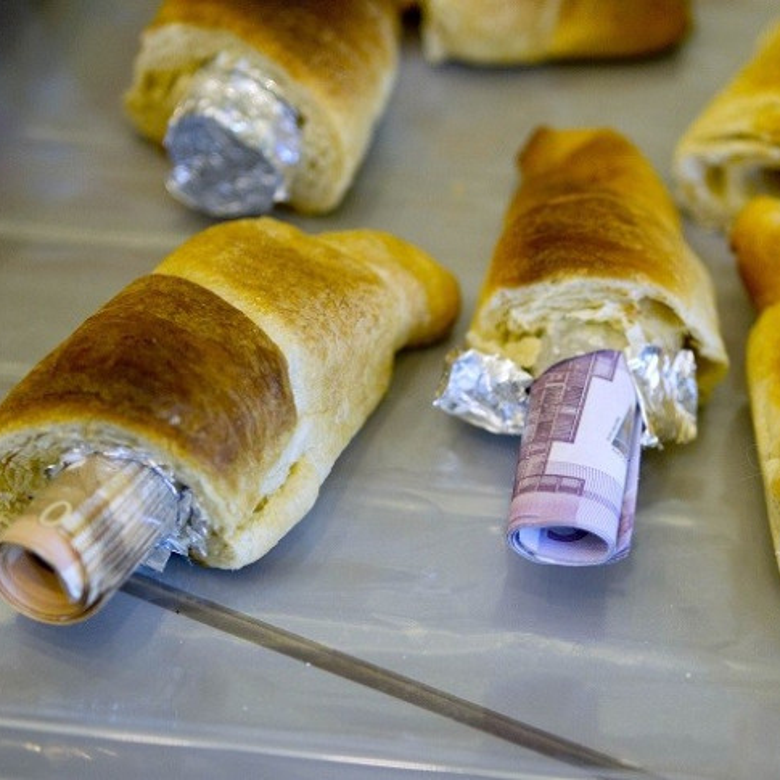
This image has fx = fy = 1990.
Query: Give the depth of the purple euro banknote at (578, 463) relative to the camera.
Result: 0.365m
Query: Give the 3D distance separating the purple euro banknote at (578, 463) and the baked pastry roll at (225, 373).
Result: 0.066m
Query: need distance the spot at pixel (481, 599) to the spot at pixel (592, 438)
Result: 0.037m
